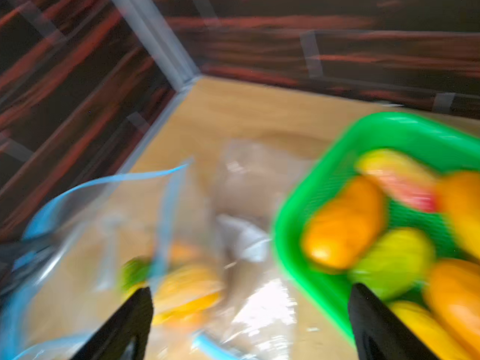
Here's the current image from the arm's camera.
(1) Forward distance along the gripper's pointing direction, fingertips to the yellow mango at x=474, y=204, in inches?
Solution: 6.7 in.
(2) would 5.7 in of forward travel leave the gripper short of the green basket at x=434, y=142
Solution: Yes.
(3) Relative to my gripper, is the green basket on the left or the right?
Solution: Right.
(4) Which direction and how far sideways to align the fingertips with the yellow mango at x=474, y=204, in inches?
Solution: 10.2 in to the right.
